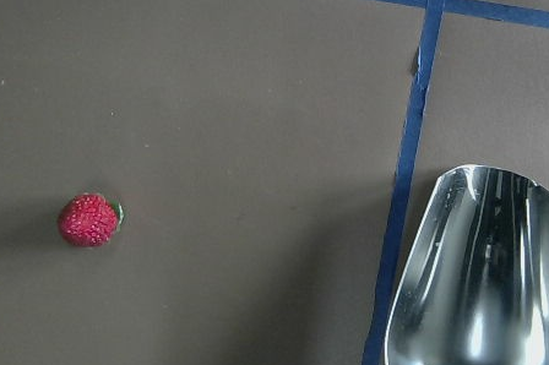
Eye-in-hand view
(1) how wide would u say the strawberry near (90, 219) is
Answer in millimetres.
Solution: 34
